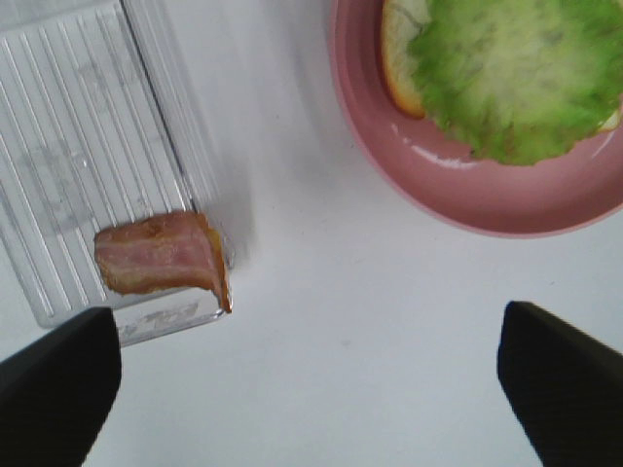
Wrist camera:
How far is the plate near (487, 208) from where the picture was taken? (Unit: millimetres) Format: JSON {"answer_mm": 281}
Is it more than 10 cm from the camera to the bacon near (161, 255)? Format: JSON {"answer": true}
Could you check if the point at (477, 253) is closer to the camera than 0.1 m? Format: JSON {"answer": false}
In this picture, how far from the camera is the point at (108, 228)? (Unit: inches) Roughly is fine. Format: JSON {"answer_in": 11}
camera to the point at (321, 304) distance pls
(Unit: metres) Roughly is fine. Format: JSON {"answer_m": 0.30}
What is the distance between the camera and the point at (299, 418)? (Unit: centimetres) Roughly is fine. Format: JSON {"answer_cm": 31}
